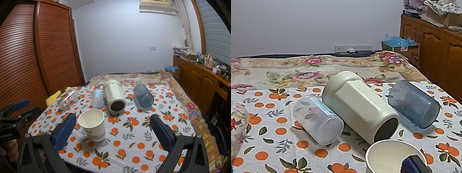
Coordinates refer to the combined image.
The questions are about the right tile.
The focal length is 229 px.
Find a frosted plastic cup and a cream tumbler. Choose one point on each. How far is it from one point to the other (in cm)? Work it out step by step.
Frosted plastic cup: pixel (318, 119), depth ≈ 36.2 cm
Cream tumbler: pixel (359, 106), depth ≈ 36.8 cm
Difference across the image ≈ 7.0 cm
Depth difference = 36.8 − 36.2 = 0.6 cm
Total distance = √(difference across the image² + depth difference²) = √(7.0² + 0.6²) = 7.0 cm
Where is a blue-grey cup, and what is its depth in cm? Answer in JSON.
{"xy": [412, 103], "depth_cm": 41.8}
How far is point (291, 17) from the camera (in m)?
2.162
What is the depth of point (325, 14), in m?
2.217
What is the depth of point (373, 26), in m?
2.361
